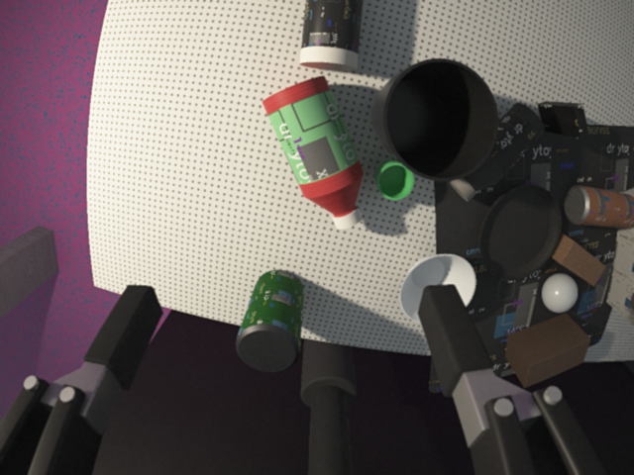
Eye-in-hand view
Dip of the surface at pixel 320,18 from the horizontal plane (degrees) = 25
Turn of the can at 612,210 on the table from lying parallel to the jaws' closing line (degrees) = 2
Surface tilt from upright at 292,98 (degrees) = 86
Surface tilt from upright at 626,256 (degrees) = 0
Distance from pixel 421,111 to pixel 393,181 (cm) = 9
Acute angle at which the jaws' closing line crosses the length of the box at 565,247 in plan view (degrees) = 24
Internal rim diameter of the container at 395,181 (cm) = 4
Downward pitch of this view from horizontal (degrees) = 68
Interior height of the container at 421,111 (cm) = 11
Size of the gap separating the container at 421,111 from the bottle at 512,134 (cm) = 3
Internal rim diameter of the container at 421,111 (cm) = 10
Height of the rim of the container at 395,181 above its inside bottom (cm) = 3
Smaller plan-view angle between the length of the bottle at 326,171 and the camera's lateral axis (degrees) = 67
